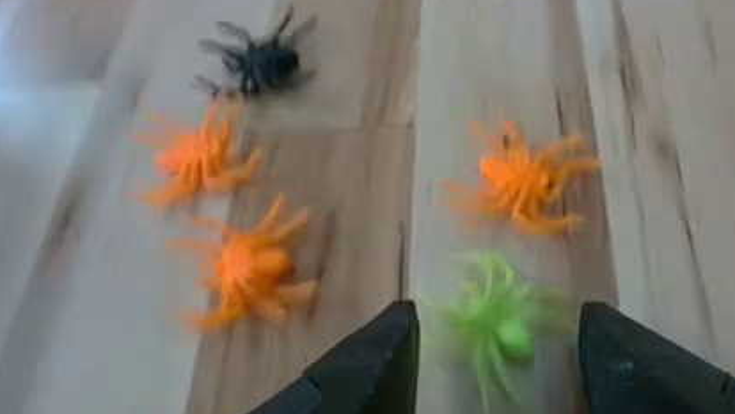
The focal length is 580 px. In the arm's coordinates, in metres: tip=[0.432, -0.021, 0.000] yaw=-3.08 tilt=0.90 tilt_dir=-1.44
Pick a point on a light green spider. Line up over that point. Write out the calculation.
Light green spider: pixel (492, 320)
Where the gripper would land: (506, 345)
Offset right in the picture ≈ -0.003 m
Offset up in the picture ≈ 0.005 m
Picture right, in the arm's axes = (cos(yaw), sin(yaw)) = (cos(-3.08), sin(-3.08)) = (-0.998, -0.062)
Picture up, in the arm's axes = (-sin(yaw), cos(yaw)) = (0.062, -0.998)
Move = offset right × picture right + offset up × picture up = -0.003 × (-0.998, -0.062) + 0.005 × (0.062, -0.998) = (0.003, -0.005) m
Goal = tip + move = (0.432, -0.021) + (0.003, -0.005) = (0.435, -0.026) m
Distance to move = √(0.003² + (-0.005)²) = 0.006 m
Lined up before moving (within 0.02 m)? 0.006 < 0.02, so yes
